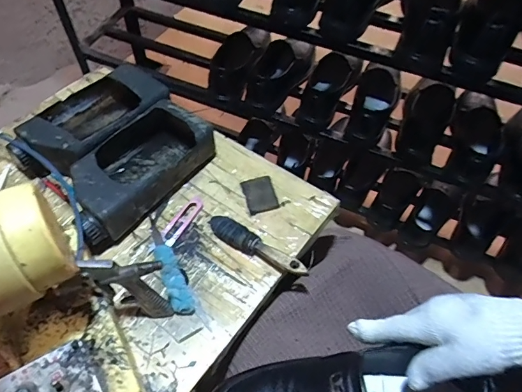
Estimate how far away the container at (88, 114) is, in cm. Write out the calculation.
Edge pixels: (17, 167), (156, 79)
Physical size across the line of sight ≈ 24.7 cm
Size in the image = √((156 − 17)² + (167 − 79)²) = 165 px
Focal length ≈ 400 px
Distance from the camera = focal length × physical size / size in the image = 400 × 24.7 / 165 = 59.9 cm
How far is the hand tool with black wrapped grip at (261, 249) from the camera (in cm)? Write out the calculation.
Edge pixels: (211, 218), (304, 275)
Physical size across the line of sight ≈ 13.9 cm
Size in the image = √((304 − 211)² + (275 − 218)²) = 109 px
Distance from the camera = focal length × physical size / size in the image = 400 × 13.9 / 109 = 51.0 cm
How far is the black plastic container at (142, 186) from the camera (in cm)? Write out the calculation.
Edge pixels: (84, 239), (212, 127)
Physical size across the line of sight ≈ 23.5 cm
Size in the image = √((212 − 84)² + (239 − 127)²) = 170 px
Distance from the camera = focal length × physical size / size in the image = 400 × 23.5 / 170 = 55.3 cm
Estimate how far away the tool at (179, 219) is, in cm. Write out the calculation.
Edge pixels: (199, 199), (164, 242)
Physical size across the line of sight ≈ 7.5 cm
Size in the image = √((199 − 164)² + (242 − 199)²) = 55 px
Distance from the camera = focal length × physical size / size in the image = 400 × 7.5 / 55 = 54.5 cm
